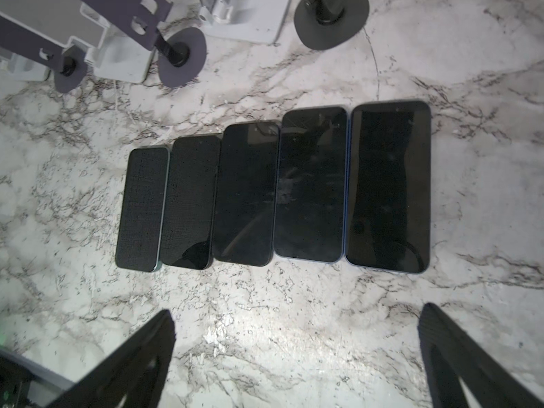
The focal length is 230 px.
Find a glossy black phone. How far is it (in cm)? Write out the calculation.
Pixel: (388, 218)
Edges: (387, 269), (388, 102)
Span in pixels = sqrt((388 - 387)^2 + (269 - 102)^2) = 167 px
Real span ≈ 14.5 cm
Depth = focal length * real span / span in pixels = 230 * 14.5 / 167 = 20.0 cm
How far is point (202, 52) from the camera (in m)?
0.317
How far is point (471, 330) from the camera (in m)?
0.186
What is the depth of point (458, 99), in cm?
21.5
